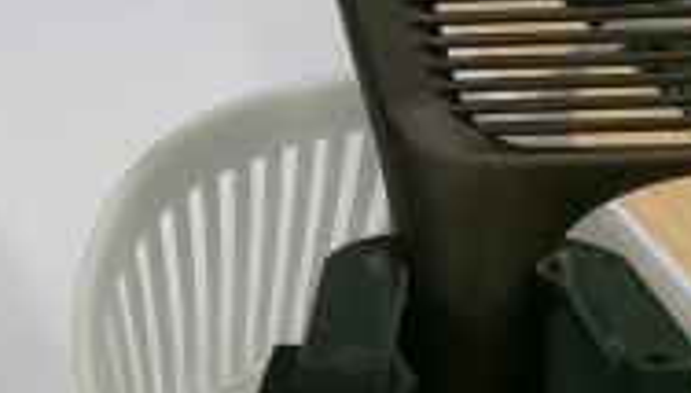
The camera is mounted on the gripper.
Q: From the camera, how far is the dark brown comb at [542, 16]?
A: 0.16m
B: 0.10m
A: B
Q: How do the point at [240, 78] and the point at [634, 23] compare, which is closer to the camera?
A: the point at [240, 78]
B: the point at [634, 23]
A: B
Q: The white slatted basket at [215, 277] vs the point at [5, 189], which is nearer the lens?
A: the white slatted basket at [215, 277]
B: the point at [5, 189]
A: A
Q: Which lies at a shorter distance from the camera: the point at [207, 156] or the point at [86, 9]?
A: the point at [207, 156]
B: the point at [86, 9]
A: A
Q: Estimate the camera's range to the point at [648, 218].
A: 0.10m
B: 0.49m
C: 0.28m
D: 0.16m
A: C
